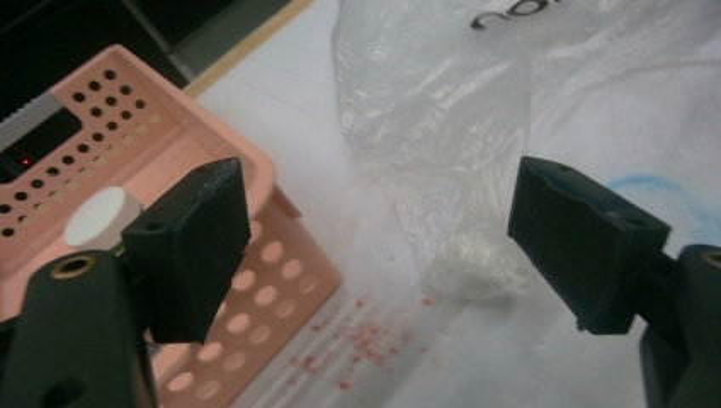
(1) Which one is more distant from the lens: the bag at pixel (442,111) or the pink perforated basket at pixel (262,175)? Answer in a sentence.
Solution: In terms of distance to the camera, between the bag at pixel (442,111) and the pink perforated basket at pixel (262,175) the larger belongs to the bag.
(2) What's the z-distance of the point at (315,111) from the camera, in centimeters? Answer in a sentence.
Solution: The camera sees the point at (315,111) at a depth of 28.9 centimeters.
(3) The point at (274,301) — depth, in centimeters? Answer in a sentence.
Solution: The point at (274,301) appears at a camera distance of 15.8 centimeters.
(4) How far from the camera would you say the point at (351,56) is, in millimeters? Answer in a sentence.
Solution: In camera coordinates, the point at (351,56) has a depth of 316 millimeters.
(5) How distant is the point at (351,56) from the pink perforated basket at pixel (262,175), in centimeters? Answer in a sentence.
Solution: From the pink perforated basket at pixel (262,175) to the point at (351,56) it is 22.6 centimeters.
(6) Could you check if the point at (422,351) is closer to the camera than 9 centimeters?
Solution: no
